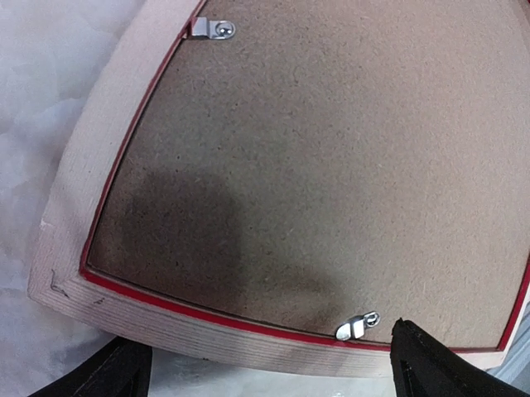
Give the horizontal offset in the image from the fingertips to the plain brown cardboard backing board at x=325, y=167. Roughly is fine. Right 0.02 meters
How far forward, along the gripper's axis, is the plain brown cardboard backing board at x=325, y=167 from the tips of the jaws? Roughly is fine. 0.04 meters
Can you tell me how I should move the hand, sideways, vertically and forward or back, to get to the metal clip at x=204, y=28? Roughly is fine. Left 0.02 meters / up 0.10 meters / forward 0.04 meters
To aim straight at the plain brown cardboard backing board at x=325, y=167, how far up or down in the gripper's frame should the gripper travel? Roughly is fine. Up 0.05 meters
